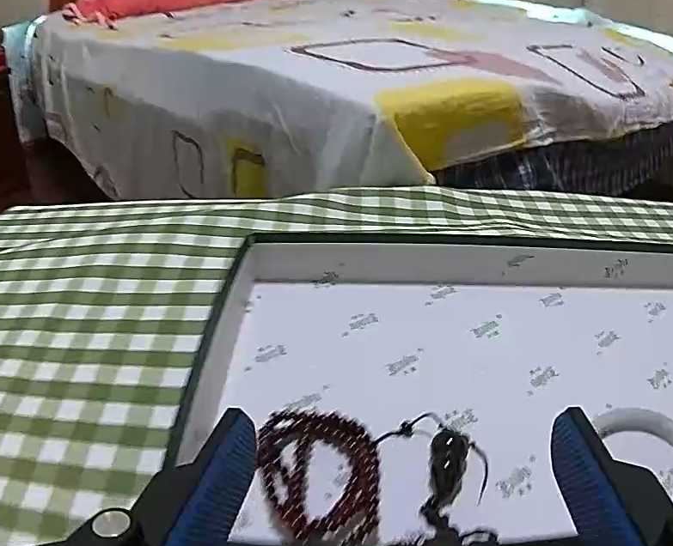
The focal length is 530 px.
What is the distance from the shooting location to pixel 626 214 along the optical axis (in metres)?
0.486

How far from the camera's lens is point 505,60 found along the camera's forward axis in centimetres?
77.4

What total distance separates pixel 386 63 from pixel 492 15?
1050mm

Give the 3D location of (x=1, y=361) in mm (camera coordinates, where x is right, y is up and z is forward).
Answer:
(-217, -54, 286)

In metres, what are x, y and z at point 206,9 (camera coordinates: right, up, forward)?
(-0.472, 0.905, 1.640)

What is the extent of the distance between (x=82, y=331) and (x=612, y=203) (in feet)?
1.672

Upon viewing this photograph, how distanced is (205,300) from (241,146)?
1.240 feet

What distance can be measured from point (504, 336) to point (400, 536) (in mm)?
145

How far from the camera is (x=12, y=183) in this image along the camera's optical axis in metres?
1.784

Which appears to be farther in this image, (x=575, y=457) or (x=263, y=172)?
(x=263, y=172)

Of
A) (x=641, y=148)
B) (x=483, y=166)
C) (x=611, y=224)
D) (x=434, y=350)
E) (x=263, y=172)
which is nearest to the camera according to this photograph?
(x=434, y=350)

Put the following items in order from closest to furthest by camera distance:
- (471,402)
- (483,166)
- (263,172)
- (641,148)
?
(471,402), (483,166), (263,172), (641,148)

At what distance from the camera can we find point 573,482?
0.301 feet

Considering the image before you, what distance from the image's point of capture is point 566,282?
0.338m

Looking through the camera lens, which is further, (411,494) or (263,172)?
(263,172)

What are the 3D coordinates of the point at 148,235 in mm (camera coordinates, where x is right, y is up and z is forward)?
(-149, 30, 400)

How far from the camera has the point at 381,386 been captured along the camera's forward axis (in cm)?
26.9

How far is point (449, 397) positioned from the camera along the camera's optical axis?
261mm

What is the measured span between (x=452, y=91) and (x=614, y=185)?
550 millimetres

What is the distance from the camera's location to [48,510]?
203 mm

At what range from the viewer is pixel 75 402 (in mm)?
261

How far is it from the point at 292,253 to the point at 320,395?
0.356 ft

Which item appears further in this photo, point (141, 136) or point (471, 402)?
point (141, 136)
